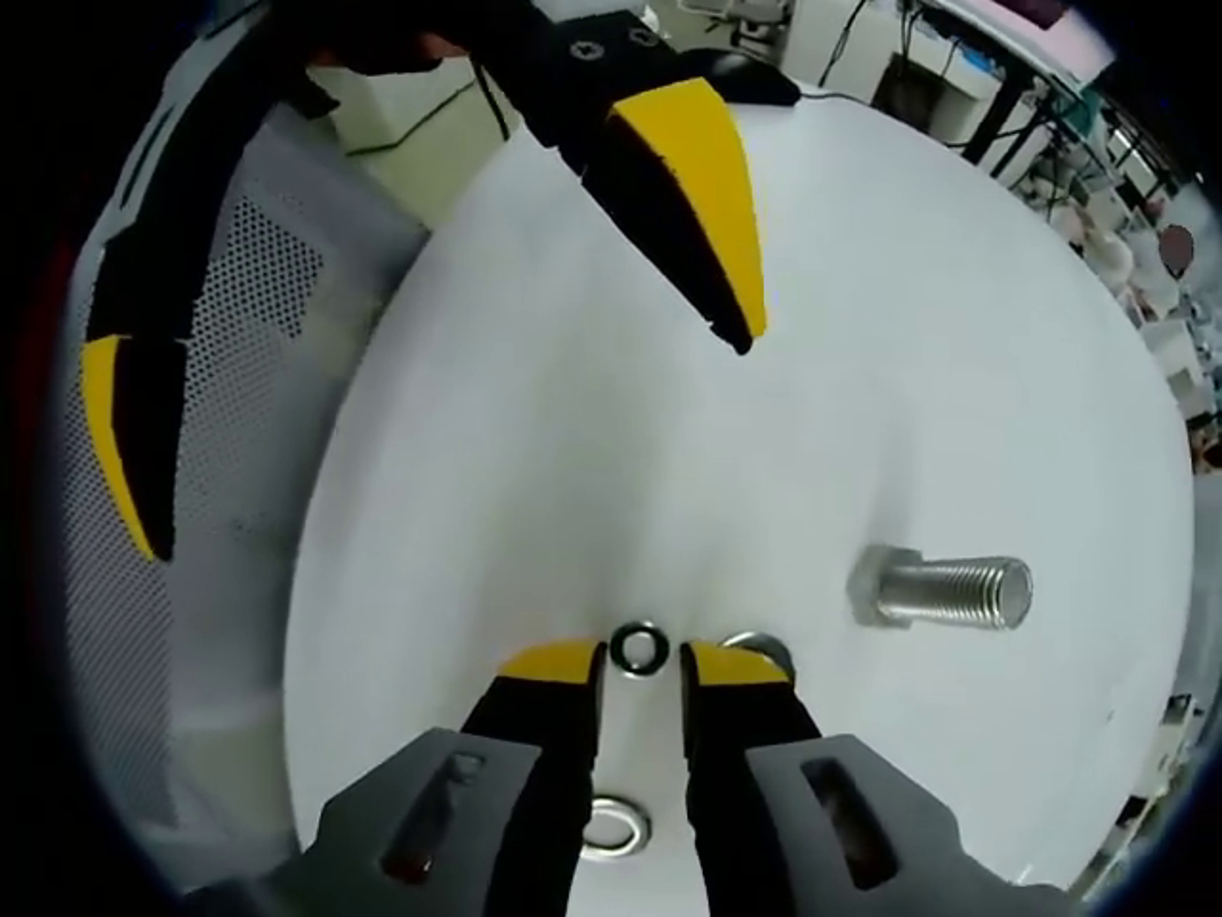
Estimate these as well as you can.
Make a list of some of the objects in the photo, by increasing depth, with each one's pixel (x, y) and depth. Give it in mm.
1. silver metal washer: [778, 652]; 120 mm
2. silver metal washer: [619, 654]; 122 mm

